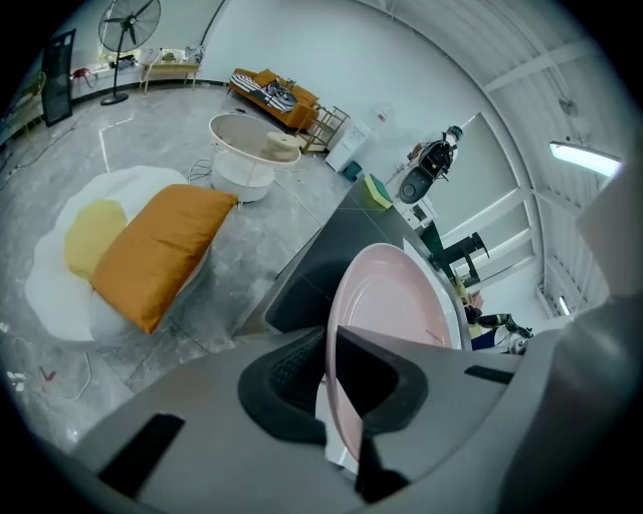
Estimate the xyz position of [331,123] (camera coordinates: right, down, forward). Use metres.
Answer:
(0.139, -2.142, 2.050)

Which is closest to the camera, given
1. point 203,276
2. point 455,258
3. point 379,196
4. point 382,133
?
point 379,196

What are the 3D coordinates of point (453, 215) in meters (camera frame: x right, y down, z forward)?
(2.514, -0.729, 2.328)

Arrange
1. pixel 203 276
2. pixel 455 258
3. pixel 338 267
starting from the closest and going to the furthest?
1. pixel 338 267
2. pixel 455 258
3. pixel 203 276

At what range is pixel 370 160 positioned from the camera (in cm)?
224.7

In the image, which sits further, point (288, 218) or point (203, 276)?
point (288, 218)

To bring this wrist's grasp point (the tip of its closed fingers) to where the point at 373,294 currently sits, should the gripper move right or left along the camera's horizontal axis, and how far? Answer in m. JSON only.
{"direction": "right", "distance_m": 0.043}

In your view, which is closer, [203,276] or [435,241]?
[203,276]

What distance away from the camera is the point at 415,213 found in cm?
214.7

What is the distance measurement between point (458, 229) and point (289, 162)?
3329 millimetres

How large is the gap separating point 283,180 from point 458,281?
348.6 cm

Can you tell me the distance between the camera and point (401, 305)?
158 mm

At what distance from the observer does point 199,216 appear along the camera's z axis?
403 mm

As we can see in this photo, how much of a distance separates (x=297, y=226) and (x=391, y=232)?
3.179ft

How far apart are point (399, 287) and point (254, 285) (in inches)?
31.02

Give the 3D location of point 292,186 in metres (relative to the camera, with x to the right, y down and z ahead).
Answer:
(-0.292, -0.659, 1.398)

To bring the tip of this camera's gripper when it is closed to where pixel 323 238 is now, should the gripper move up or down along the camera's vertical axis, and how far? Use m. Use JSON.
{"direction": "up", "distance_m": 0.070}

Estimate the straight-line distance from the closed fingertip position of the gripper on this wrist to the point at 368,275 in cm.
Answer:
6.2

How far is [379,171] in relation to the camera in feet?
7.560

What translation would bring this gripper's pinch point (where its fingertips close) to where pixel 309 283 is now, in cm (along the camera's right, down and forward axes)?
(-1.9, -2.7, 1.9)

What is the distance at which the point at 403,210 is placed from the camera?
2121 mm

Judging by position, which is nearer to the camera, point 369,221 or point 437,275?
point 369,221

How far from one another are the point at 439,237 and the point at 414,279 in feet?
8.172

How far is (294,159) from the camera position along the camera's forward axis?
2.670 ft

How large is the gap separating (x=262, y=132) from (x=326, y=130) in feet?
4.771

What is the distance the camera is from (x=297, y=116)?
5.654ft

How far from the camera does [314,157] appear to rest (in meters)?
2.057
